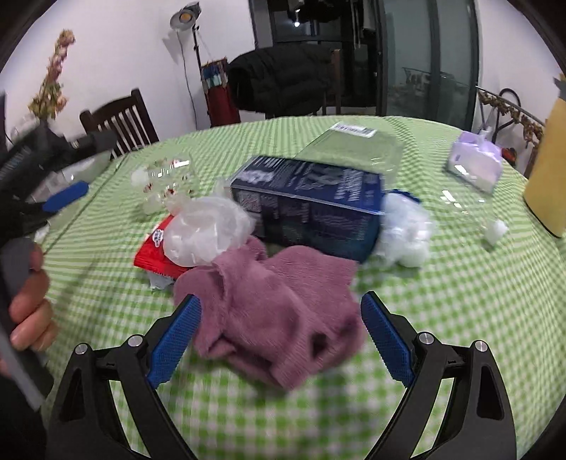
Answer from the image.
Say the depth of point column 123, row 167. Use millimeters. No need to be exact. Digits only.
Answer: 469
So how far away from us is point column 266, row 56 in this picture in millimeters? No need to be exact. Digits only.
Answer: 720
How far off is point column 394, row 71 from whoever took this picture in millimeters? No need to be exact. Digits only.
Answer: 1353
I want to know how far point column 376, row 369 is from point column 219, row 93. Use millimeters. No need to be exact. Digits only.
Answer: 1662
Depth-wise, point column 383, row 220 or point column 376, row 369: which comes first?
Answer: point column 376, row 369
